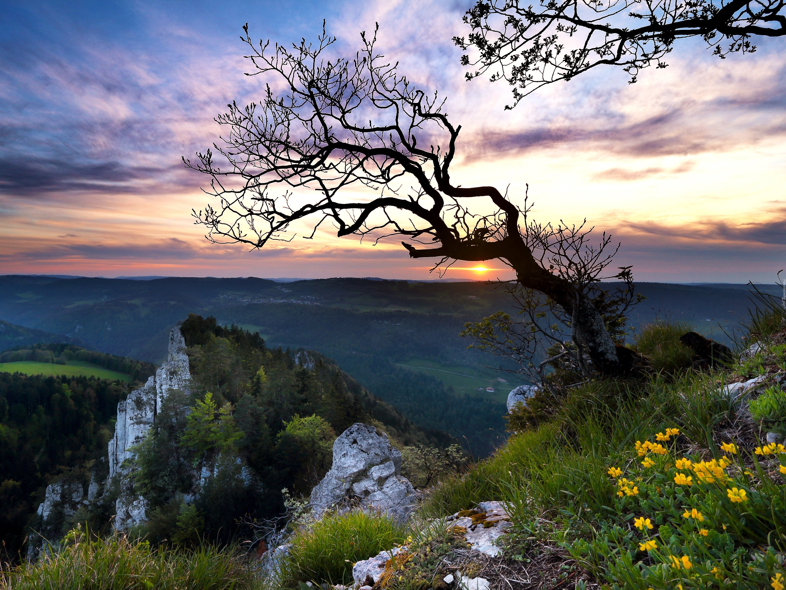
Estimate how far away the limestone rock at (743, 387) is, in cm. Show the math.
Opposite edges: (722, 390), (765, 378)
Actual span ≈ 41.5 cm
Apparent span = √((765 - 722)² + (390 - 378)²) = 45 px
Focal length ≈ 380 px
Depth = focal length · actual span / apparent span = 380 · 41.5 / 45 = 350.4 cm
